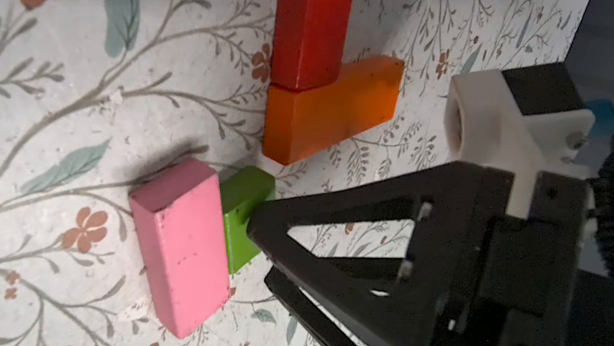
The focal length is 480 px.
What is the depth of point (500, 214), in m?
0.135
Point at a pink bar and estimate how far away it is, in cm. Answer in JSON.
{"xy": [179, 217], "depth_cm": 15.5}
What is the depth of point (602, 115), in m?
0.181
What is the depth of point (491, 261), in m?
0.123
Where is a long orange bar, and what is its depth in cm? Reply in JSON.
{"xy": [317, 117], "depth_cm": 19.4}
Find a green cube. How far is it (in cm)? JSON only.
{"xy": [250, 188], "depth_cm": 18.5}
